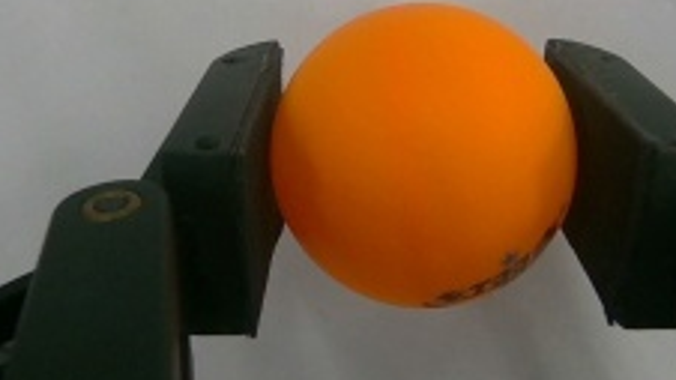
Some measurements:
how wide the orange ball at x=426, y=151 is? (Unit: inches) 1.6 inches
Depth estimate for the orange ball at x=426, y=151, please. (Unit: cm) 8.0 centimetres
